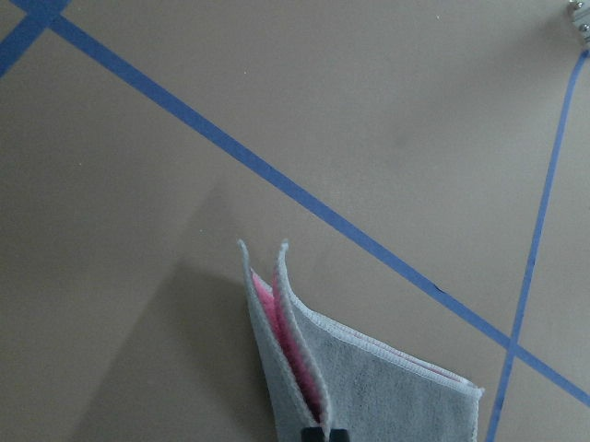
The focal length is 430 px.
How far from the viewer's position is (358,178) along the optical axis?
302 mm

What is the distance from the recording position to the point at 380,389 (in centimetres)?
27.3

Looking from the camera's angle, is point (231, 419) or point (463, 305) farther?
point (463, 305)

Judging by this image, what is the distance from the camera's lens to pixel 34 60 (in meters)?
0.21

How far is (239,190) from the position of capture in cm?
25.8

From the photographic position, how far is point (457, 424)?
0.30m

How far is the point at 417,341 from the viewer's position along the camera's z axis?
12.18 inches

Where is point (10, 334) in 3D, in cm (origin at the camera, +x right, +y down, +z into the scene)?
(-13.0, 5.1, 19.5)

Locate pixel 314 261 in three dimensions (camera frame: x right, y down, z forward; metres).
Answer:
(0.013, 0.025, 0.277)

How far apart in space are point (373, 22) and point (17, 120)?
251 millimetres

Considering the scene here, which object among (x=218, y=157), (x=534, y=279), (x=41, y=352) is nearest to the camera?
(x=41, y=352)

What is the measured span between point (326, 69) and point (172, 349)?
0.685 ft

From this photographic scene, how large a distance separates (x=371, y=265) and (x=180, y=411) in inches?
5.97

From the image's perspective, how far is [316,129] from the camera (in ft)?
0.95

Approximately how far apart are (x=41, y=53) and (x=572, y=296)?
46.9cm

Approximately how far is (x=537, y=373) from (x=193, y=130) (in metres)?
0.35

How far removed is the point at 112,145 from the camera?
0.23 meters

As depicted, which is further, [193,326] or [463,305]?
[463,305]

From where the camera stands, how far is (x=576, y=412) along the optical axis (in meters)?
0.39

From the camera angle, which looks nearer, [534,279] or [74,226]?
[74,226]

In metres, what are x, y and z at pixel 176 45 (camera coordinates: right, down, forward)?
(-0.069, -0.104, 0.250)

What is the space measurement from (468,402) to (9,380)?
0.29 metres

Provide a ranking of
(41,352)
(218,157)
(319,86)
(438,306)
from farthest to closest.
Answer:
(438,306)
(319,86)
(218,157)
(41,352)
